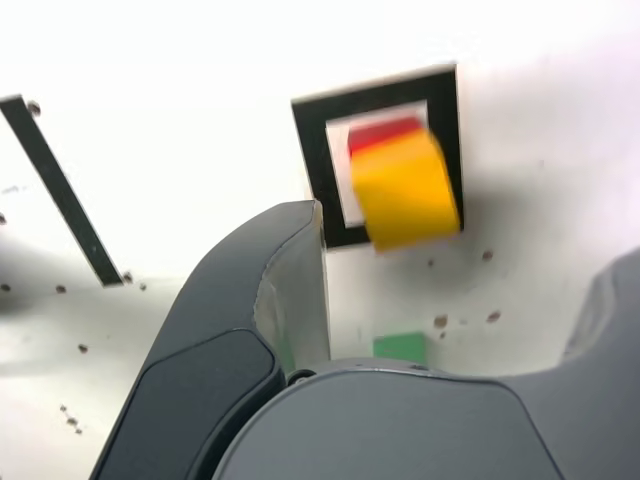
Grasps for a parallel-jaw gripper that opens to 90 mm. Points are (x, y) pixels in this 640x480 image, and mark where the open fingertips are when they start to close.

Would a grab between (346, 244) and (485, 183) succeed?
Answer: Yes

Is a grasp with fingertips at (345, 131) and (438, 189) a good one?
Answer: No

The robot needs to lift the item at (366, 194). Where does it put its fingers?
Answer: [[343, 199], [460, 162]]

